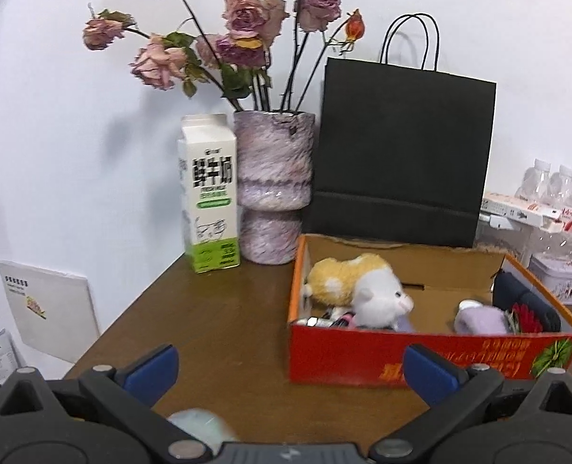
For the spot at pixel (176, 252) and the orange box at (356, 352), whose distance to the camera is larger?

The spot at pixel (176, 252).

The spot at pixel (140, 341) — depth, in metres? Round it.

0.36 m.

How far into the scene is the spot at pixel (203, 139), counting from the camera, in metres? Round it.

0.48 m.

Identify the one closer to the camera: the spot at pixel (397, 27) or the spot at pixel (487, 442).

The spot at pixel (487, 442).

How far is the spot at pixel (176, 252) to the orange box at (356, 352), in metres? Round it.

0.53 m.

